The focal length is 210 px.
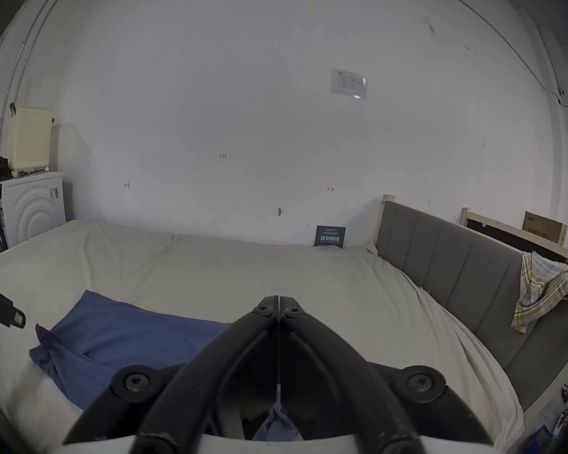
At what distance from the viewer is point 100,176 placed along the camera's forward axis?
1.00m

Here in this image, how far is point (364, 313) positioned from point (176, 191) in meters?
1.10

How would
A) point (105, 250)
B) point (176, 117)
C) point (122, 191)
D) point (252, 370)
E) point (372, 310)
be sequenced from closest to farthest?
point (252, 370) < point (372, 310) < point (105, 250) < point (176, 117) < point (122, 191)

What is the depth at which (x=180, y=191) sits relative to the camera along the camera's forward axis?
3.506ft

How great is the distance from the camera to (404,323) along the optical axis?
1.685 ft

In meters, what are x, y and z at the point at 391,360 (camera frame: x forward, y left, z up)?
(0.397, -0.265, -0.333)

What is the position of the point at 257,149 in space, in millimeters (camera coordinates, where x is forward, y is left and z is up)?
(1039, 140, 412)

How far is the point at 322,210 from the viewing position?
3.784ft

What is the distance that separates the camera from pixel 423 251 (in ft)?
2.29

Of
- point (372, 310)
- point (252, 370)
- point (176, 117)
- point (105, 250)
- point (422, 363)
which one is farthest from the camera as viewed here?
point (176, 117)

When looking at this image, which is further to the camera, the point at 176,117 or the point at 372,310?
the point at 176,117

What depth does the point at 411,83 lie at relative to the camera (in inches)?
37.62

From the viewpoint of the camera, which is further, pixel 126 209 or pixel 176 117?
pixel 126 209

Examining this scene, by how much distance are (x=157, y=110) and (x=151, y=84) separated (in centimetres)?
20.1

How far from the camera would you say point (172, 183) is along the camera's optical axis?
3.460ft

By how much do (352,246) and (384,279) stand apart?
43.9 cm

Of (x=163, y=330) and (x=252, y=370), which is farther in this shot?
(x=163, y=330)

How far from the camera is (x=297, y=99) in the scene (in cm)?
97.4

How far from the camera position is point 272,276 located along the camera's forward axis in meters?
0.78

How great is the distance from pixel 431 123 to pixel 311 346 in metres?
1.56

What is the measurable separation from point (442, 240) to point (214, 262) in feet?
2.93

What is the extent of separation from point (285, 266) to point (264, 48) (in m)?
1.18

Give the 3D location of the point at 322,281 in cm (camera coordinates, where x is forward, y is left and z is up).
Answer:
(76.7, -14.8, -21.1)
